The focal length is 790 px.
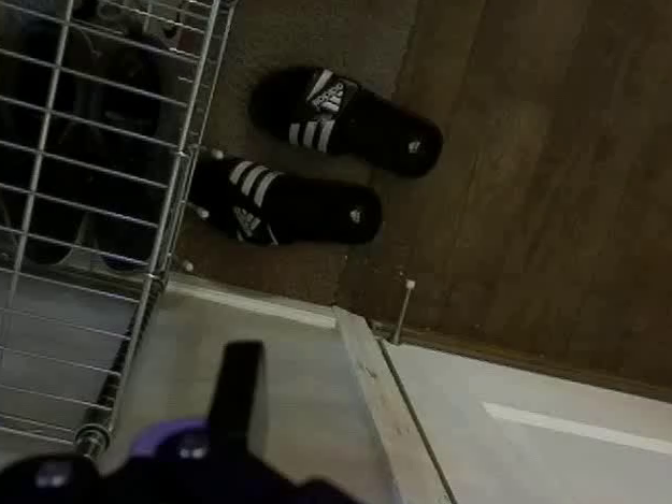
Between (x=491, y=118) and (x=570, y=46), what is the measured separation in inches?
7.33

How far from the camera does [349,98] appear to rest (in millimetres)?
1382

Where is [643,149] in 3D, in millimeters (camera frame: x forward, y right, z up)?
(1500, 578, 191)

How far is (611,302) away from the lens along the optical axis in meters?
1.561

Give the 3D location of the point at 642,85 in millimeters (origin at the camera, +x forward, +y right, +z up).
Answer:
(1474, 563, 305)

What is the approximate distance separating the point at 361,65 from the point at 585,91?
415 millimetres

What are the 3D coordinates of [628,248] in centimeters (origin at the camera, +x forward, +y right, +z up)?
(154.0, 56.9, 0.5)

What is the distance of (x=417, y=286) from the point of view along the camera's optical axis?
59.35 inches

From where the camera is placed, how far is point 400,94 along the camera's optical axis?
1428mm

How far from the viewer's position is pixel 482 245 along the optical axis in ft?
4.936

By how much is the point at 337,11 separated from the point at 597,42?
0.473 meters

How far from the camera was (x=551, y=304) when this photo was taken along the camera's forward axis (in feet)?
5.071

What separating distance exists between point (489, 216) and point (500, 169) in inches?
3.54

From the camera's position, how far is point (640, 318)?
1575 mm

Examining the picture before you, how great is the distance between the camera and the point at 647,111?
148.5 centimetres

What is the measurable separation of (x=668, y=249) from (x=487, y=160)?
41.3 centimetres

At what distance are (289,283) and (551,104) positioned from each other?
580 mm

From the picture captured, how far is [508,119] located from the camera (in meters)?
1.458
